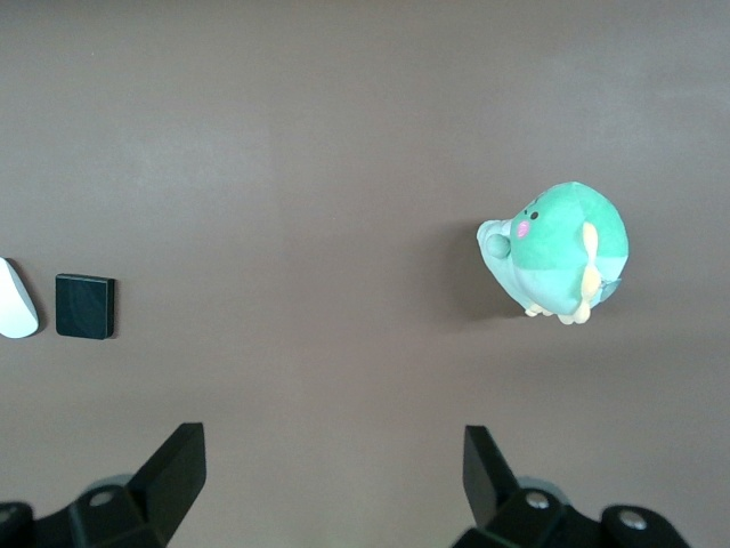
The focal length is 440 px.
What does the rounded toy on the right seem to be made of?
It seems to be made of soft plush fabric.
Estimate the camera's range to the spot at pixel [678, 469]. Give it in cm. Just the number.
60.0
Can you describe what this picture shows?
A green and white plush toy, a small dark block and a partly visible white object rest on a plain grey-brown surface, with two black gripper jaws at the bottom edge.
Compute the depth of the spot near [84, 307] in camera coordinates. Give it in cm. Just the number.
59.4
Which one is more distant from the lens: the spot at pixel [585, 239] or the spot near [16, 300]?
spot near [16, 300]
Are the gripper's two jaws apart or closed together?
Apart
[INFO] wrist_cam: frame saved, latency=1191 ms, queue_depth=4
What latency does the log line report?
1191 ms
Not the pixel distance, the real one: how far is the spot near [84, 307] from the spot at pixel [678, 469]? Give it in cm. Just the number.
83.9
